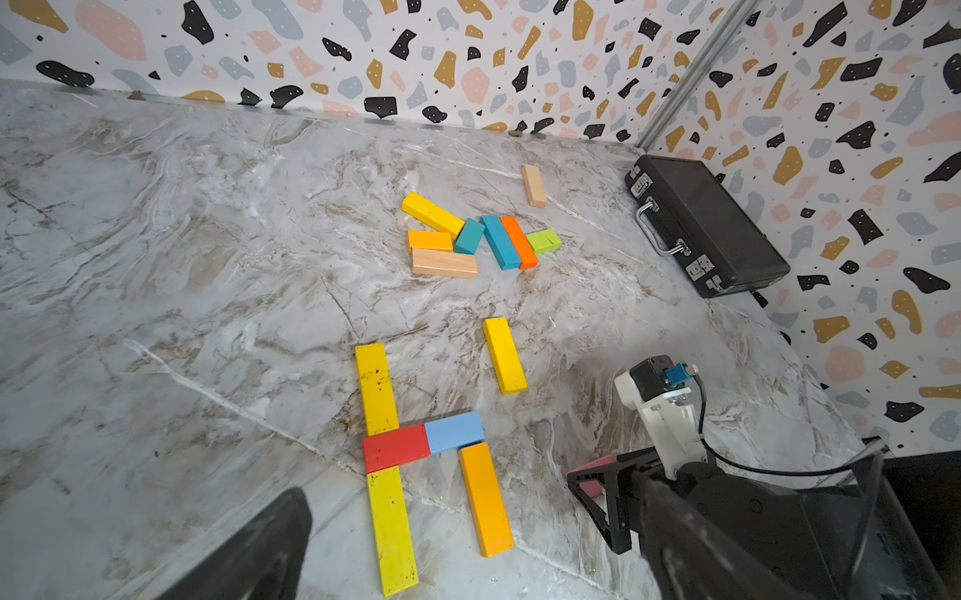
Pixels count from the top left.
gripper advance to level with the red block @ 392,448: 16.8 centimetres
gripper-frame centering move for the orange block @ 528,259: 8.1 centimetres right and 7.3 centimetres down
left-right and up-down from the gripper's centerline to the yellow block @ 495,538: 2.0 centimetres right and 22.5 centimetres down
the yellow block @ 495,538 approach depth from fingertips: 12.5 centimetres
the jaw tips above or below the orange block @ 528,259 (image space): below
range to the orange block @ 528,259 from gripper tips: 43.4 centimetres
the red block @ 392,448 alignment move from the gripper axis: 7.8 centimetres left and 16.4 centimetres down
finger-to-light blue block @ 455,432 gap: 25.9 centimetres
